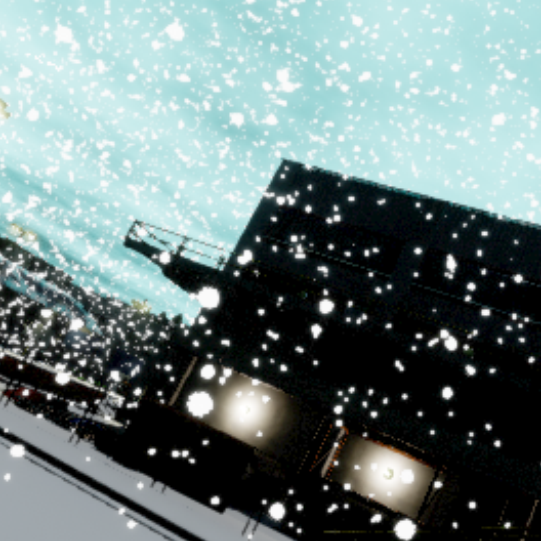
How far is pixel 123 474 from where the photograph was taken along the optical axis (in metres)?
19.1

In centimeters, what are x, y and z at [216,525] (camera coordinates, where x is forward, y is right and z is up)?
(1700, -124, -657)

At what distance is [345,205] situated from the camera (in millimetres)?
30750

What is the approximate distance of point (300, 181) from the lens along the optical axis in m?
32.5

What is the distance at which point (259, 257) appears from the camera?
3156 centimetres

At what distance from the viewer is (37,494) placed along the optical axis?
1360 centimetres

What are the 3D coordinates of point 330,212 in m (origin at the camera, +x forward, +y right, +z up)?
(30.95, 3.08, 2.65)

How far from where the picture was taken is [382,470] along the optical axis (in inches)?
970

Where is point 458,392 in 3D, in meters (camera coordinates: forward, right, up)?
(23.20, 7.03, -4.55)

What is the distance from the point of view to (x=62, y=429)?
2490cm

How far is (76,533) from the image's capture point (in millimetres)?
11860

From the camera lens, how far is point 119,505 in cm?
1552
